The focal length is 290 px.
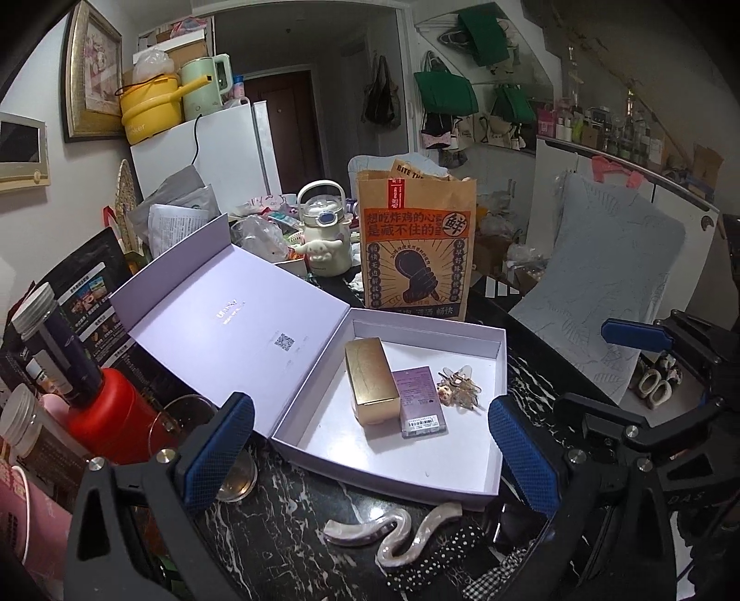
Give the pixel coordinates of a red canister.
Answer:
[111,421]

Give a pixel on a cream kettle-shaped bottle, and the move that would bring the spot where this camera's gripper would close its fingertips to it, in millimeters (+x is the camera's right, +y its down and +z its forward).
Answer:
[324,231], offset (-83, -187, 383)

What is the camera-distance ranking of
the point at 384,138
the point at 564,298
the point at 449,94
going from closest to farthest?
1. the point at 564,298
2. the point at 449,94
3. the point at 384,138

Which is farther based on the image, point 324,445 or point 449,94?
point 449,94

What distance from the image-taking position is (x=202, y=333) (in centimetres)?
29.3

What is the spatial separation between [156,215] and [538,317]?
1.041m

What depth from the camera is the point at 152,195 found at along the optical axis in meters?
0.418

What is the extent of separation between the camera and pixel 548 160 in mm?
1236

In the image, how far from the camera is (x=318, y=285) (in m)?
0.571

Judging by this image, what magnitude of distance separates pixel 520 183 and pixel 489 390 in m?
2.106

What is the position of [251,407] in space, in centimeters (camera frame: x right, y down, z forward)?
(-4.8, 3.8, 10.4)

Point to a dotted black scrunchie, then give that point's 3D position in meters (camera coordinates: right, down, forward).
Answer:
(444, 550), at (0.072, 0.225, 0.192)

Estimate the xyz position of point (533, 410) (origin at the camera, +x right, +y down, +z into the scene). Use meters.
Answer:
(0.209, 0.123, 0.302)

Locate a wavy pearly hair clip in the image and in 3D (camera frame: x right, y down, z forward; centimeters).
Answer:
[393, 532], at (2.1, 18.8, 19.0)

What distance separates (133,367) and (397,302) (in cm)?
37.9

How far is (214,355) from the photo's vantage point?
28.2 cm

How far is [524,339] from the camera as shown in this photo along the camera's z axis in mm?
400

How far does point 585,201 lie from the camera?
24.43 inches

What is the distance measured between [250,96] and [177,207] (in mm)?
3476

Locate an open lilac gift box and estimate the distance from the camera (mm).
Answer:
(463, 481), 247 mm

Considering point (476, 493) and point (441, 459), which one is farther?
point (441, 459)

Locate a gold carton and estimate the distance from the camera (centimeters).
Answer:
(373,379), 29.2 centimeters

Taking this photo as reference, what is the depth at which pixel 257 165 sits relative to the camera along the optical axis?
0.848 meters
